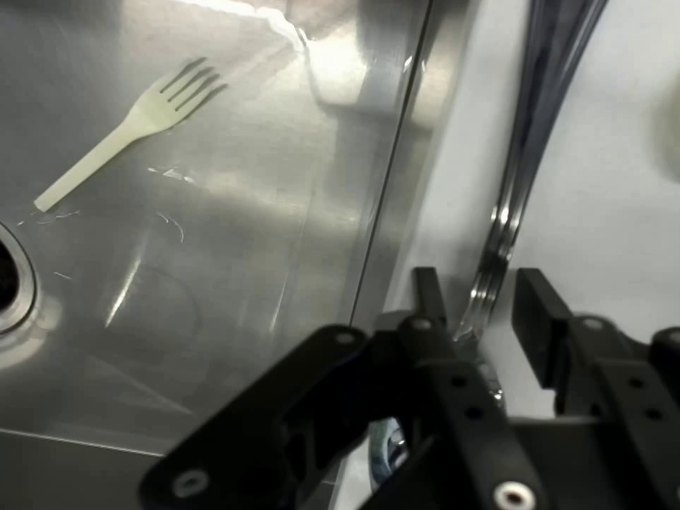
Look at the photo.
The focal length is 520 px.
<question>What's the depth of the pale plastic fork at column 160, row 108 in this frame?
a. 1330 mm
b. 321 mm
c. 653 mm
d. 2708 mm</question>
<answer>b.</answer>
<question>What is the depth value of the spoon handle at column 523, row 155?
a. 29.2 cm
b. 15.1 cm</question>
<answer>b.</answer>
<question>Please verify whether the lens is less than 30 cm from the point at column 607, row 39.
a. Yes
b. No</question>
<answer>a.</answer>
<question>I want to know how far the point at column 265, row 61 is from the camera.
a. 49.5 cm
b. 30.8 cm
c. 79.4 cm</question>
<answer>b.</answer>
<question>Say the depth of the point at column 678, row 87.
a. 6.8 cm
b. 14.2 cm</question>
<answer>b.</answer>
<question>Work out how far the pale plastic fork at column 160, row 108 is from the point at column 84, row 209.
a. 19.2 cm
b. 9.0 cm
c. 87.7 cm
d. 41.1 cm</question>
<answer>b.</answer>
